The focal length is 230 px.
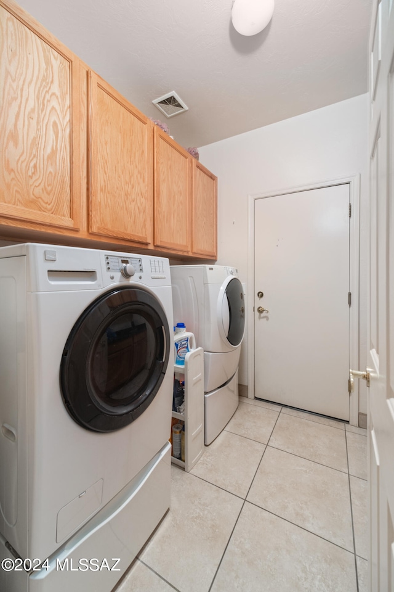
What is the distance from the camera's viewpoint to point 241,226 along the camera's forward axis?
229cm

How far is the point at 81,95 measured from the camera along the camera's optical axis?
1.12 meters

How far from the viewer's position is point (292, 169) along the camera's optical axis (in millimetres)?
2043

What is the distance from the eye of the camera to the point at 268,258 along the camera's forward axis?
2.17 meters

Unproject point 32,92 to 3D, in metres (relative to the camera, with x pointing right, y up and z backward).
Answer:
(-0.67, 0.82, -0.92)

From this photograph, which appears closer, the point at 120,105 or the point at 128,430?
the point at 128,430

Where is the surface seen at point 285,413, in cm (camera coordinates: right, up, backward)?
(80, -106, -206)

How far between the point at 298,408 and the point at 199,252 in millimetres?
1705

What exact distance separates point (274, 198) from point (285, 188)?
12 centimetres

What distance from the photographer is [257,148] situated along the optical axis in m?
2.18

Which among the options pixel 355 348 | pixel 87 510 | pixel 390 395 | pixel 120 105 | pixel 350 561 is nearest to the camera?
pixel 390 395

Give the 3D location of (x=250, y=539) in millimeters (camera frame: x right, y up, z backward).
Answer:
(248, -1132, -1058)

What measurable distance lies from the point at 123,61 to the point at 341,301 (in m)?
2.33

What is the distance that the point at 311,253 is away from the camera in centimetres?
199

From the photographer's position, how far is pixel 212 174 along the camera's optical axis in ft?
7.56

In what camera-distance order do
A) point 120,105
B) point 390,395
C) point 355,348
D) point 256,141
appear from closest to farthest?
point 390,395 → point 120,105 → point 355,348 → point 256,141

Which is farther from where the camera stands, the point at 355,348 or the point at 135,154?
the point at 355,348

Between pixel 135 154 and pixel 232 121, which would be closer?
pixel 135 154

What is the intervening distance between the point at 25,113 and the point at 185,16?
1044 mm

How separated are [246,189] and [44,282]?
6.98ft

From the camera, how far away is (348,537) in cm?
107

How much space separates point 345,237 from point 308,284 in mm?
468

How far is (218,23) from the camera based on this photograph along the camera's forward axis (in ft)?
4.13
